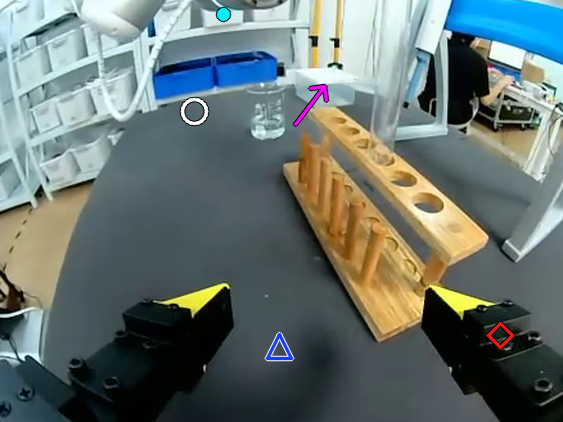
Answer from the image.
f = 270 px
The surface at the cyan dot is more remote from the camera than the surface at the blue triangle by 115.4 cm.
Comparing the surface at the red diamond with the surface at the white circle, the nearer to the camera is the surface at the red diamond.
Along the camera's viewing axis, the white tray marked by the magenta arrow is 52.5 cm out.
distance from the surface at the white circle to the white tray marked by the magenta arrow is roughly 30.5 cm
